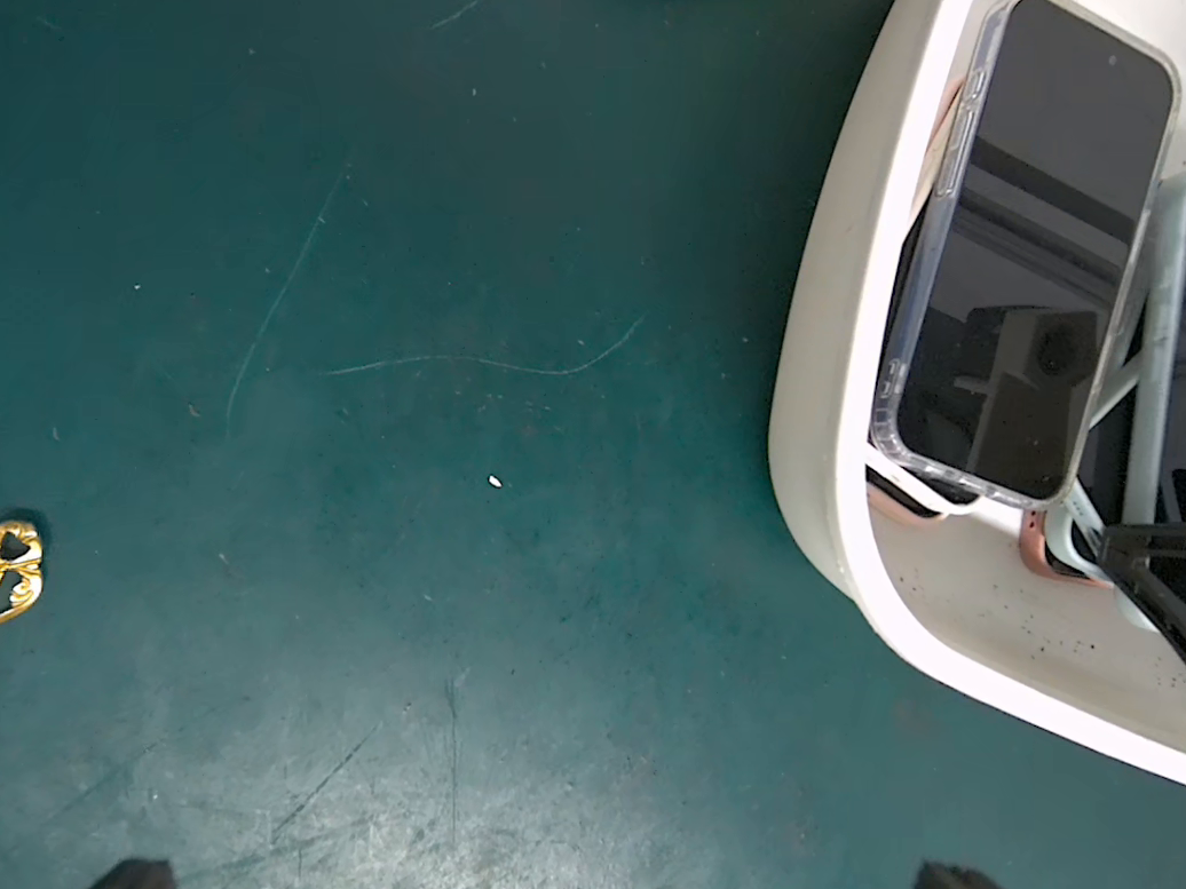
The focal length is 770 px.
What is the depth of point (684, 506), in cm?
27.4
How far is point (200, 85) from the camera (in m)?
0.23
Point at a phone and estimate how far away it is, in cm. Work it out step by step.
Position in the image: (1020, 248)
Edges: (954, 487), (1084, 15)
Apparent size = sqrt((1084 - 954)**2 + (487 - 15)**2) = 490 px
True size ~ 15.8 cm
Depth = focal length * true size / apparent size = 770 * 15.8 / 490 = 24.8 cm
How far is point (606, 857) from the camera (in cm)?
27.2
